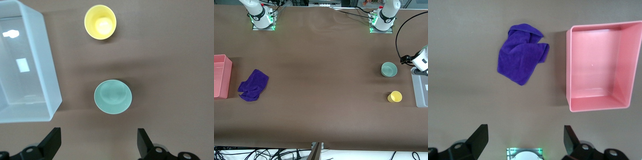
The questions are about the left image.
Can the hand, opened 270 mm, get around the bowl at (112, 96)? yep
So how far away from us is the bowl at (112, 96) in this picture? about 461 mm
